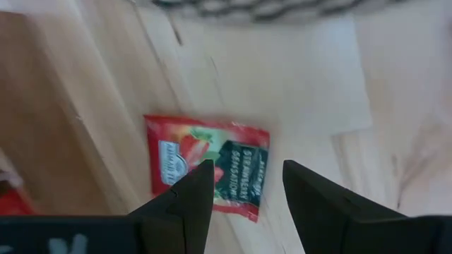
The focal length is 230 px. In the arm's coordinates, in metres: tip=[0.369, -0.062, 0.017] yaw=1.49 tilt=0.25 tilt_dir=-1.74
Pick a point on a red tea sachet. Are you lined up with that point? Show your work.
Red tea sachet: pixel (239, 169)
Where the gripper would land: (256, 151)
Gap right in the picture ≈ -0.010 m
Gap up in the picture ≈ -0.012 m
Picture right, in the arm's axes = (cos(yaw), sin(yaw)) = (cos(1.49), sin(1.49)) = (0.081, 0.997)
Picture up, in the arm's axes = (-sin(yaw), cos(yaw)) = (-0.997, 0.081)
Move = gap right × picture right + gap up × picture up = -0.010 × (0.081, 0.997) + (-0.012) × (-0.997, 0.081) = (0.011, -0.011) m
New position = tip + move = (0.369, -0.062) + (0.011, -0.011) = (0.380, -0.073) m
Distance to move = √(0.011² + (-0.011)²) = 0.016 m
Lined up (within 0.02 m)? 0.016 < 0.02, so yes
